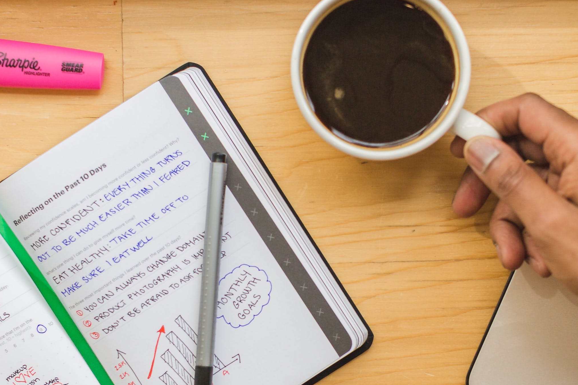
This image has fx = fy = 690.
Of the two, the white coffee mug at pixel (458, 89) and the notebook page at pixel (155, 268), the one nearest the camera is the white coffee mug.
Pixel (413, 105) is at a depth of 39.1 cm.
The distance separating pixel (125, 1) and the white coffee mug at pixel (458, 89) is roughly 21.6 cm.
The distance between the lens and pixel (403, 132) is 39.3 cm.
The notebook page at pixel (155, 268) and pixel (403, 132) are 17.3 cm apart.
